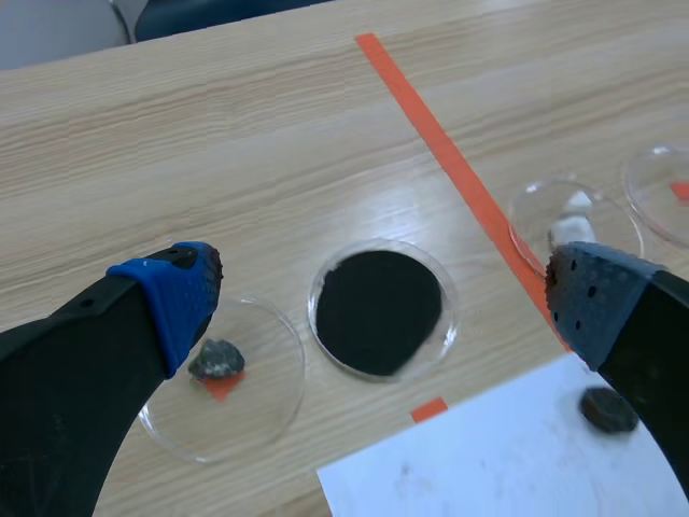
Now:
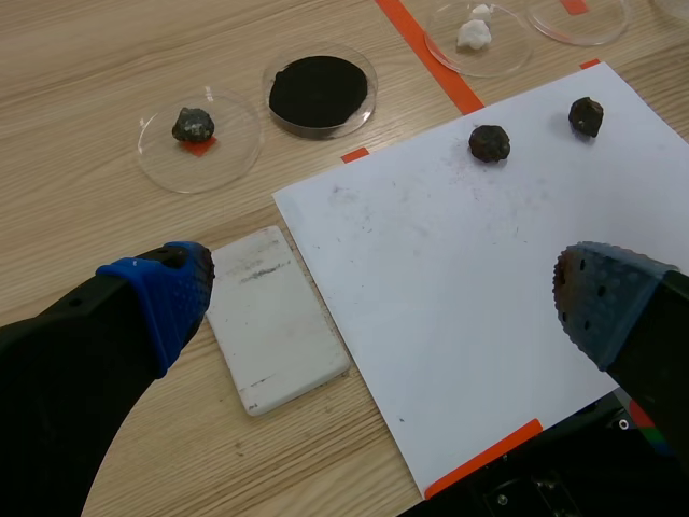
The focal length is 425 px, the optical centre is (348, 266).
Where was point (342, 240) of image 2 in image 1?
out of view
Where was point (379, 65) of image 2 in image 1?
[456, 267]
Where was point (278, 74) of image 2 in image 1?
[328, 275]
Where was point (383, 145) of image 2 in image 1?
[466, 395]
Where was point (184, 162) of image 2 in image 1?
[199, 408]
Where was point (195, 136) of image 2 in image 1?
[218, 377]
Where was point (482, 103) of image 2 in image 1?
hidden
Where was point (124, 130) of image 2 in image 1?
hidden
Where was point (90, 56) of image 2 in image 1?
[99, 232]
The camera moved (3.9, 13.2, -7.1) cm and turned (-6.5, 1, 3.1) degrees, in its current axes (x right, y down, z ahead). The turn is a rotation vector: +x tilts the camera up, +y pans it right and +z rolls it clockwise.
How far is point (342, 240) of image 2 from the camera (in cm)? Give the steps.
In image 1: out of view, so can't triangulate
Depth by eye ≈ 28.4 cm
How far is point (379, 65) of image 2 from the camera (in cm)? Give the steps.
In image 1: (456, 267)
Lens distortion: small
Corrected for the turn = (456, 267) rotated by (6.5, -1, -3.1) degrees = (447, 213)
Parallax in y = 213 - 65 = 148 px
Pixels from centre = 213 - 266 = -53 px
Depth = (focal length * move down - pixels from centre * move ahead) / parallax = (425 * 13.2 - (-53) * (-7.1)) / 148 = (5610 - 376.3) / 148 = 5233.7 / 148 = 35.4 cm
